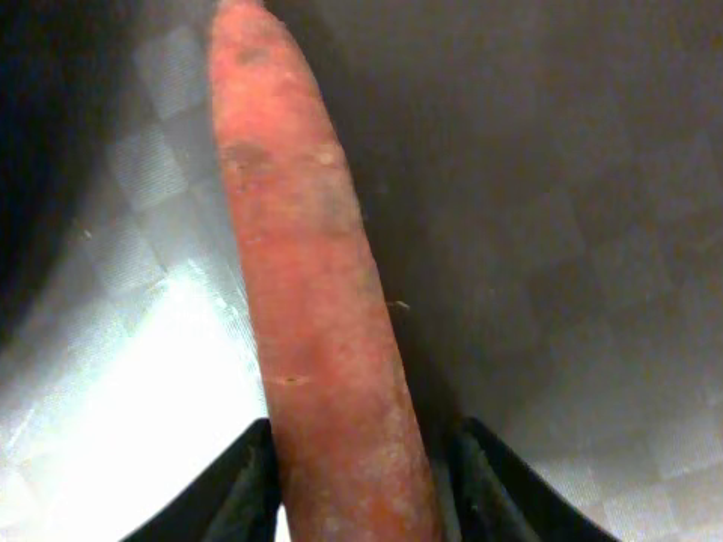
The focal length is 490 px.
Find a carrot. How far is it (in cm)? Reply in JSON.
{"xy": [354, 471], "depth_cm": 7.7}
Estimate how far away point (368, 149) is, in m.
0.086
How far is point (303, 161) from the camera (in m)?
0.077
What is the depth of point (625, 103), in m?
0.081
